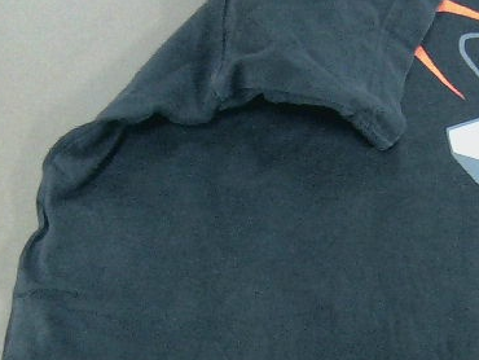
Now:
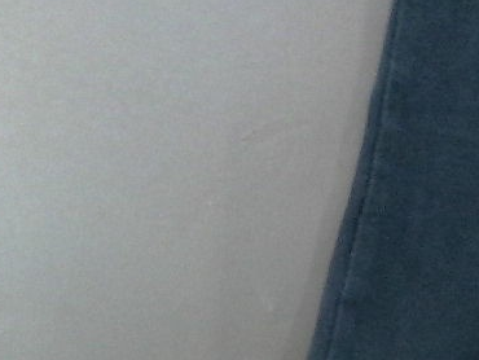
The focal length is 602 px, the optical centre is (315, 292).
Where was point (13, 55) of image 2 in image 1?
out of view
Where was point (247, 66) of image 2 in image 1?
out of view
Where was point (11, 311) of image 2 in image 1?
out of view
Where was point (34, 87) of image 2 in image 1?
out of view
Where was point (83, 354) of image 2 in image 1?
out of view
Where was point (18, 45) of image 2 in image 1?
out of view
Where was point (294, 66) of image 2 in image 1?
out of view
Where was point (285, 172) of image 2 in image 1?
out of view
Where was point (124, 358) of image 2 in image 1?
out of view
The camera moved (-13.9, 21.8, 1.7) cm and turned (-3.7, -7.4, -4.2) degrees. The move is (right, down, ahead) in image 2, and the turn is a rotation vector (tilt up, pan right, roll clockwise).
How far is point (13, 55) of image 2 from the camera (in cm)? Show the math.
In image 1: out of view, so can't triangulate
Estimated depth ≈ 15.1 cm
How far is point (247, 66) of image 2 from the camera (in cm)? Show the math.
In image 1: out of view, so can't triangulate
Estimated depth ≈ 16.8 cm
